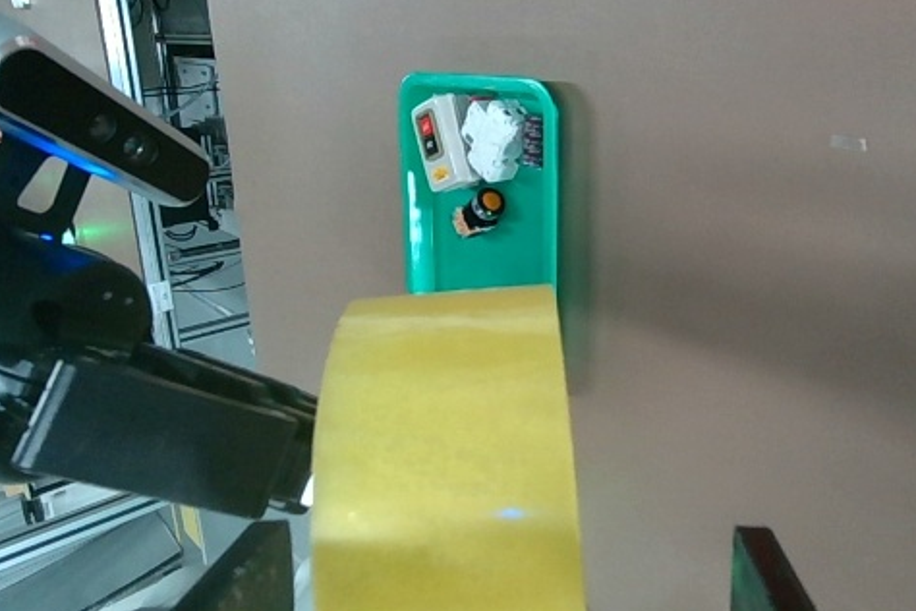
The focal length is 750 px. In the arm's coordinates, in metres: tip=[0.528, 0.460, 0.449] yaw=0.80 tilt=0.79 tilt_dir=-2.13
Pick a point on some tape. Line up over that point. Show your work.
Tape: at (451, 600)
Spot straight below the gripper: (551, 523)
Offset right in the image ≈ -0.012 m
Offset up in the image ≈ -0.016 m
Image right, in the arm's axes = (cos(yaw), sin(yaw)) = (cos(0.80), sin(0.80)) = (0.697, 0.717)
Image up, in the arm's axes = (-sin(yaw), cos(yaw)) = (-0.717, 0.697)
Move = offset right · image right + offset up · image up = -0.012 · (0.697, 0.717) + (-0.016) · (-0.717, 0.697) = (0.003, -0.020) m
Goal = tip + move = (0.528, 0.460) + (0.003, -0.020) = (0.531, 0.440) m
Length of the move = √(0.003² + (-0.020)²) = 0.02022 m
Lined up before moving (within 0.02 m)? 0.02022 ≥ 0.02, so no
